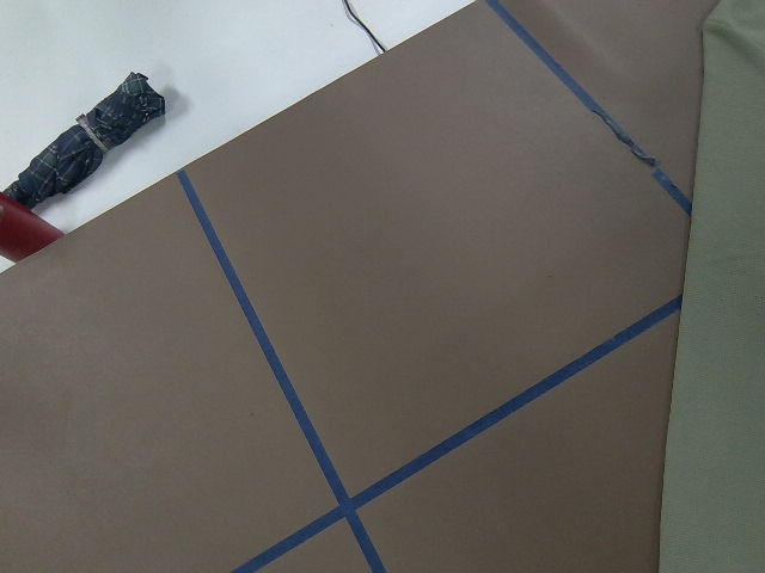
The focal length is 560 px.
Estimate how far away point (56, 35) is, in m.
0.87
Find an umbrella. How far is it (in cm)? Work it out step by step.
Location: (73, 155)
Endpoints: (70, 129), (99, 163)
Apparent size = √((99 - 70)² + (163 - 129)²) = 45 px
Real size ≈ 5.6 cm
Depth = focal length · real size / apparent size = 560 · 5.6 / 45 = 69.7 cm
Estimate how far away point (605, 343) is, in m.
0.48
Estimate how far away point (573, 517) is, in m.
0.44
